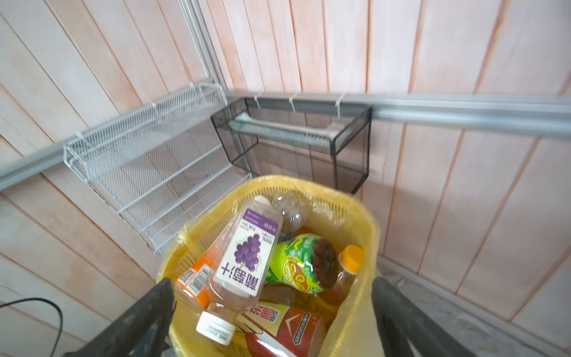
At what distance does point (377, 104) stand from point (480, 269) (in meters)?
0.35

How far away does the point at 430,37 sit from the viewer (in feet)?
0.85

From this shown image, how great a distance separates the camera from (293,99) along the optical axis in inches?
16.03

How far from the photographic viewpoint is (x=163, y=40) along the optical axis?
0.49 meters

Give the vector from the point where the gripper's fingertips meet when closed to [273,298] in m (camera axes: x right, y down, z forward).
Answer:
(0.003, 0.120, 0.199)

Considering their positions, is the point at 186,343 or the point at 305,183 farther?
the point at 305,183

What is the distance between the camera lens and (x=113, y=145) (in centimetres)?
44.5

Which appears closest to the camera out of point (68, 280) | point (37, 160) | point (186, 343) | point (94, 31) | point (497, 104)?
point (186, 343)

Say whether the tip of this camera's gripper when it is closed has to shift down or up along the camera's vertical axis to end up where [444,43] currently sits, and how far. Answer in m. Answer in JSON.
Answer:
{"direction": "up", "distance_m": 0.207}

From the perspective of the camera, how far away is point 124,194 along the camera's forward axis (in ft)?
1.68

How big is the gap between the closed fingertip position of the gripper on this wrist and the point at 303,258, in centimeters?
15.0

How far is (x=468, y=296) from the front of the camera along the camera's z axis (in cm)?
41.3

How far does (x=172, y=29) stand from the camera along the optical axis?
49.8 cm

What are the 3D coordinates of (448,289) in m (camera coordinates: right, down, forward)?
(0.387, 0.234, 0.436)

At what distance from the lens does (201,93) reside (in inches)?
21.36

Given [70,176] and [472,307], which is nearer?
[472,307]

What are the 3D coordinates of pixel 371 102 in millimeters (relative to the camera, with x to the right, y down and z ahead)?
(156, -106, 312)

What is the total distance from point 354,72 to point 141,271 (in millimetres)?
734

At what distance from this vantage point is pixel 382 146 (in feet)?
1.28

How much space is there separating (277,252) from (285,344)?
9.2cm

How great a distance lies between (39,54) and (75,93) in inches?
2.86

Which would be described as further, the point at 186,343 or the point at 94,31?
the point at 94,31

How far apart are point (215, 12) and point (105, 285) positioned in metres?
0.72

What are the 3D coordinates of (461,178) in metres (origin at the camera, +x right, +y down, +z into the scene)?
(0.307, 0.005, 0.321)

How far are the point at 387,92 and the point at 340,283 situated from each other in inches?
11.22

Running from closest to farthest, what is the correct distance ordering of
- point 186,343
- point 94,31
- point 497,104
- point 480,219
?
point 186,343
point 497,104
point 480,219
point 94,31

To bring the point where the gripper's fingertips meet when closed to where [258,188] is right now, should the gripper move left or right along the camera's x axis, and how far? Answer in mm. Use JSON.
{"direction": "left", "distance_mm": 23}
